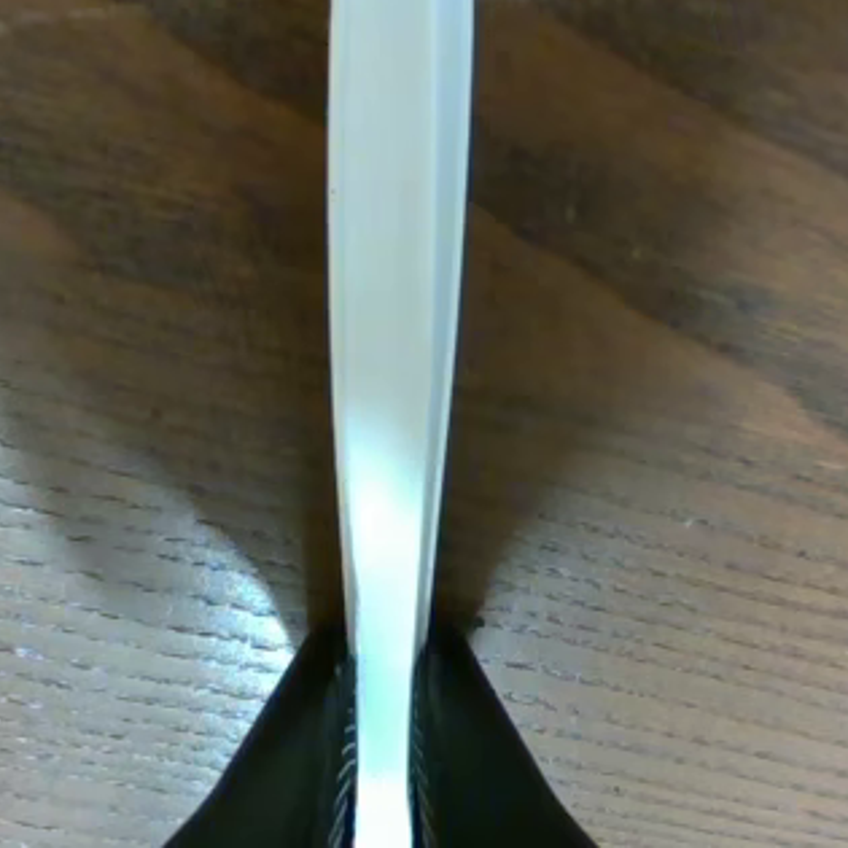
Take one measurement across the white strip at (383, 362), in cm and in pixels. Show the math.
Real size ≈ 1.0 cm
Edge pixels: (333, 361), (452, 364)
Apparent size = √((452 - 333)² + (364 - 361)²) = 119 px
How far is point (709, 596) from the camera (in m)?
0.094
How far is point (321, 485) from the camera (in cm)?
8.4
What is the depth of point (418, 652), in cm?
8.6
